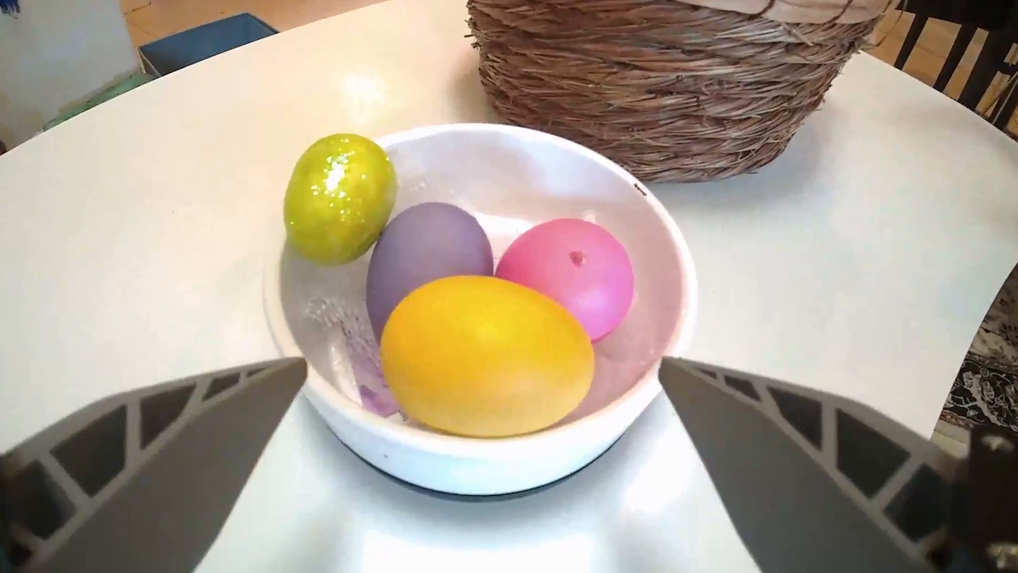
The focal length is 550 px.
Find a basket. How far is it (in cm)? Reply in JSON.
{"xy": [674, 50], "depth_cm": 22.7}
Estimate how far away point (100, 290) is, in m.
0.220
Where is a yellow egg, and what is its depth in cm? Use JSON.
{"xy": [484, 356], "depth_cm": 12.7}
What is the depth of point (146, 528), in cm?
6.6
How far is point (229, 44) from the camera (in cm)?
148.9
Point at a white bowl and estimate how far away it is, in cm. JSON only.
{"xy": [519, 178], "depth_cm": 23.1}
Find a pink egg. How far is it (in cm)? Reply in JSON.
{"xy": [574, 264], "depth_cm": 15.6}
